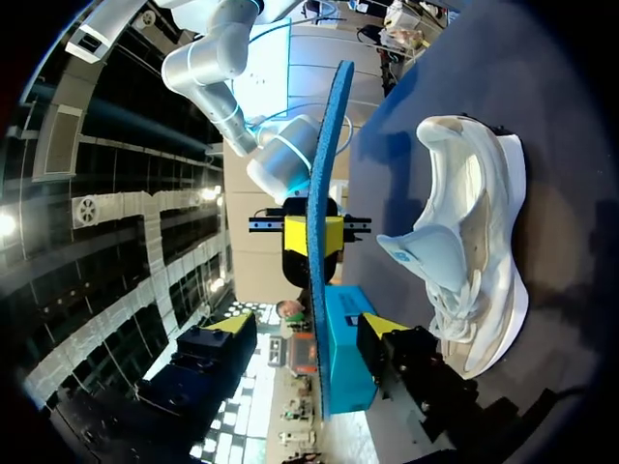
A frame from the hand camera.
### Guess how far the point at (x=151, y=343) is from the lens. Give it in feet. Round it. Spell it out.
Twelve feet

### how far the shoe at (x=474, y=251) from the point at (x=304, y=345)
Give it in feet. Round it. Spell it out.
Twelve feet

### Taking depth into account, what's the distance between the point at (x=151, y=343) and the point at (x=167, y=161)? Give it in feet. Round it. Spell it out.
Sixteen feet

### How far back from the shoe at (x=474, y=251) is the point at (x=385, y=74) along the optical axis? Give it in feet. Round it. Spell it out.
Six feet

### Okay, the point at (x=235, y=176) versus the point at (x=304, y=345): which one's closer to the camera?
The point at (x=235, y=176)

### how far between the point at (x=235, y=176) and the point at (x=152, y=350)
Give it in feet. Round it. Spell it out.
Seventeen feet

